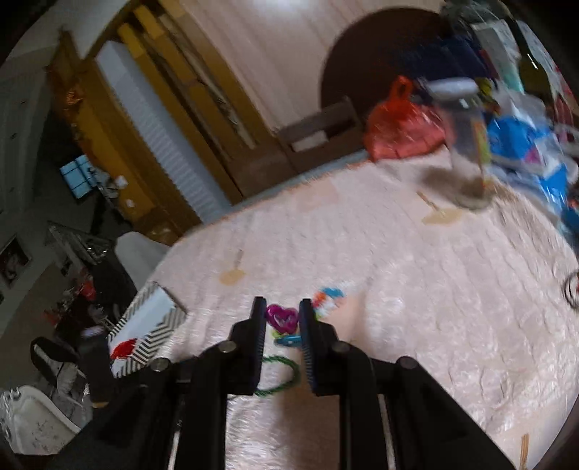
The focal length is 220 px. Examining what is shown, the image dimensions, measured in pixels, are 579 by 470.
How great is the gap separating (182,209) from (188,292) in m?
1.06

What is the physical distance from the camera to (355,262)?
287mm

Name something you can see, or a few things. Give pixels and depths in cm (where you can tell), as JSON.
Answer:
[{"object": "tabletop", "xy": [416, 289], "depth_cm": 20.3}, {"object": "pink heart charm", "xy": [281, 318]}]

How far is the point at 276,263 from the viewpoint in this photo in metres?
0.39

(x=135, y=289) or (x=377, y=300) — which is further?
(x=135, y=289)

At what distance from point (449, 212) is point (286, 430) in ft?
1.12

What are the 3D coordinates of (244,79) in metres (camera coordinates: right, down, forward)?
(-0.191, -0.924, 0.954)

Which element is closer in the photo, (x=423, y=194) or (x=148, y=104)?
(x=423, y=194)

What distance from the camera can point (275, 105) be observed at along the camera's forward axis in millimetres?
1043

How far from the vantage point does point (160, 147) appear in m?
1.13

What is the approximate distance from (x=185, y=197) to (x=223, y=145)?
0.43 m

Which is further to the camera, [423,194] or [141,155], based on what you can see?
[141,155]

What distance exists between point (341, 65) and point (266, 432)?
4.236 ft

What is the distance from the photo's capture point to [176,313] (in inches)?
14.91

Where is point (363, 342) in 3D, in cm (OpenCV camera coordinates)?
(8.2, 9.4, 19.2)

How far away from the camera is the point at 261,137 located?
105.9 centimetres

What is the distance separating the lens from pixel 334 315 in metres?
0.24

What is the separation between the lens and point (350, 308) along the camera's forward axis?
9.22 inches
